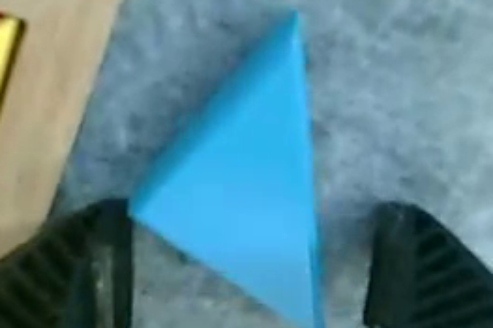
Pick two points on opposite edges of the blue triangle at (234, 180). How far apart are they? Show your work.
Physical size ≈ 2.3 cm
Edges: (138, 188), (313, 174)
Apparent size = sqrt((313 - 138)^2 + (188 - 174)^2) = 176 px
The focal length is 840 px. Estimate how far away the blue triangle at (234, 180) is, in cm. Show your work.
Distance = focal length * physical size / apparent size = 840 * 2.3 / 176 = 11.0 cm
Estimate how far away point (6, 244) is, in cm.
11.3
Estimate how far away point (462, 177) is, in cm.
11.7
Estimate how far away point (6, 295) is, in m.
0.10
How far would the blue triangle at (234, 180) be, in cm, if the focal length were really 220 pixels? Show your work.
Distance = focal length * physical size / apparent size = 220 * 2.3 / 176 = 2.9 cm
